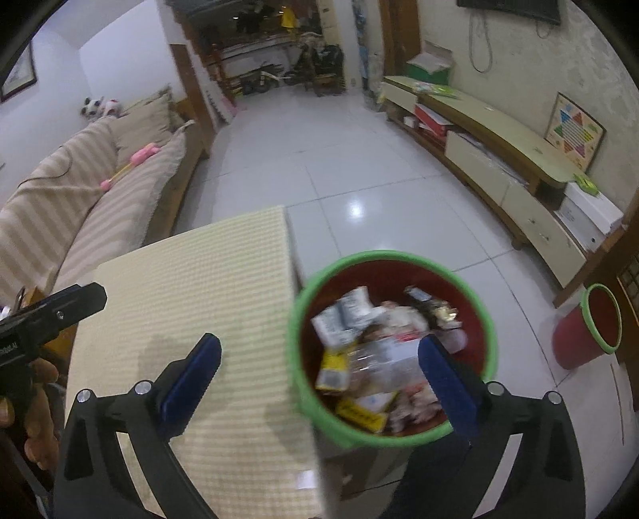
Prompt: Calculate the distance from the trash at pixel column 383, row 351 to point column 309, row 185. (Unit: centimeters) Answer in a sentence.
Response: A straight line from the trash at pixel column 383, row 351 to point column 309, row 185 would be 114.0 centimetres long.

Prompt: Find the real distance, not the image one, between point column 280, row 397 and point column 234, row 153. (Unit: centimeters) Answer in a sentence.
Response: The Euclidean distance from point column 280, row 397 to point column 234, row 153 measures 189.6 centimetres.

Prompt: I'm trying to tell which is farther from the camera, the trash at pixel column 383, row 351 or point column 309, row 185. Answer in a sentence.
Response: Comparing point column 309, row 185 and the trash at pixel column 383, row 351, the more distant object is point column 309, row 185.

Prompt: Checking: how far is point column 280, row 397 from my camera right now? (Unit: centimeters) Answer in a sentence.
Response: The camera is separated from point column 280, row 397 by 25.1 centimetres.

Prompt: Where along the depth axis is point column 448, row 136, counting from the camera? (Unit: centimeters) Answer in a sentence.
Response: The image puts point column 448, row 136 at a depth of 103.5 centimetres.

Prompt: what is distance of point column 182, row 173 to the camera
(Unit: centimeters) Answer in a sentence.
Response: From the lens, point column 182, row 173 is about 119.6 centimetres away.

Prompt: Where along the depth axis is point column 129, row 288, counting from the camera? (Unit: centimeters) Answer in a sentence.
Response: The distance from the camera to point column 129, row 288 is 39.0 centimetres.

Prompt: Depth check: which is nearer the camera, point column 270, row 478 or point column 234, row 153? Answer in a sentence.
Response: Comparing point column 270, row 478 with point column 234, row 153, the nearer to the camera is point column 270, row 478.

